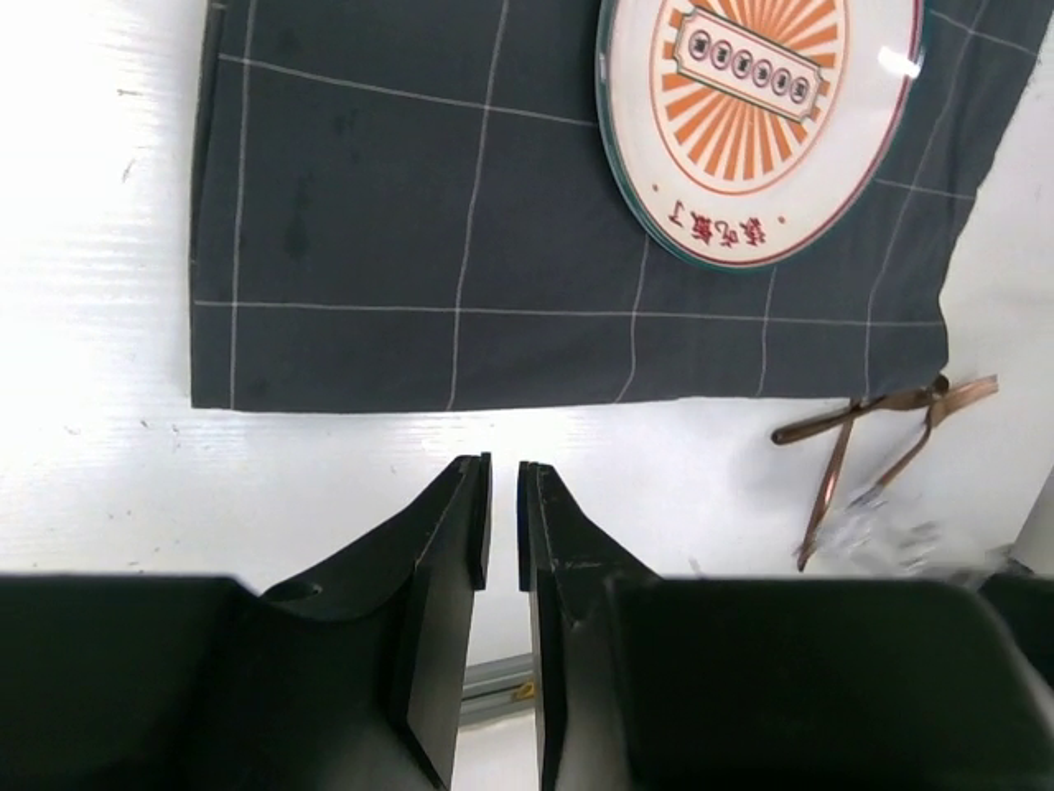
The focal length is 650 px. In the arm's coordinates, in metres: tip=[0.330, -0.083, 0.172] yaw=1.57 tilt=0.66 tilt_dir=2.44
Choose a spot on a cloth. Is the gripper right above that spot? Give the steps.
Cloth: pixel (419, 239)
Spot straight below the gripper: (351, 314)
Error right in the image ≈ 0.032 m
Error up in the image ≈ 0.029 m
Image right, in the arm's axes = (cos(yaw), sin(yaw)) = (cos(1.57), sin(1.57)) = (0.001, 1.000)
Image up, in the arm's axes = (-sin(yaw), cos(yaw)) = (-1.000, 0.001)
Move = error right × image right + error up × image up = 0.032 × (0.001, 1.000) + 0.029 × (-1.000, 0.001) = (-0.029, 0.032) m
New position = tip + move = (0.330, -0.083) + (-0.029, 0.032) = (0.301, -0.051) m
Distance to move = √((-0.029)² + 0.032²) = 0.043 m
Lined up (within 0.02 m)? 0.043 ≥ 0.02, so no
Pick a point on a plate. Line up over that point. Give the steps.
Plate: pixel (751, 114)
Spot straight below the gripper: (351, 314)
Error right in the image ≈ 0.209 m
Error up in the image ≈ 0.083 m
Image right, in the arm's axes = (cos(yaw), sin(yaw)) = (cos(1.57), sin(1.57)) = (0.001, 1.000)
Image up, in the arm's axes = (-sin(yaw), cos(yaw)) = (-1.000, 0.001)
Move = error right × image right + error up × image up = 0.209 × (0.001, 1.000) + 0.083 × (-1.000, 0.001) = (-0.083, 0.209) m
New position = tip + move = (0.330, -0.083) + (-0.083, 0.209) = (0.247, 0.126) m
Distance to move = √((-0.083)² + 0.209²) = 0.225 m
Lined up before moving (within 0.02 m)? 0.225 ≥ 0.02, so no
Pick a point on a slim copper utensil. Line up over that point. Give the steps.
Slim copper utensil: pixel (909, 399)
Spot straight below the gripper: (351, 314)
Error right in the image ≈ 0.406 m
Error up in the image ≈ -0.110 m
Image right, in the arm's axes = (cos(yaw), sin(yaw)) = (cos(1.57), sin(1.57)) = (0.001, 1.000)
Image up, in the arm's axes = (-sin(yaw), cos(yaw)) = (-1.000, 0.001)
Move = error right × image right + error up × image up = 0.406 × (0.001, 1.000) + (-0.110) × (-1.000, 0.001) = (0.110, 0.406) m
New position = tip + move = (0.330, -0.083) + (0.110, 0.406) = (0.440, 0.323) m
Distance to move = √(0.110² + 0.406²) = 0.421 m
Lined up before moving (within 0.02 m)? 0.421 ≥ 0.02, so no
